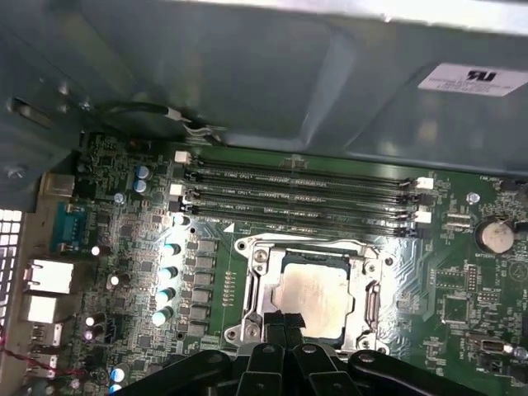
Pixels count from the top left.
From the image, the width of the coin battery is estimated at 24 mm.
The distance of the coin battery seen at [494, 235] from the cpu seen at [315, 295] is about 121 mm.
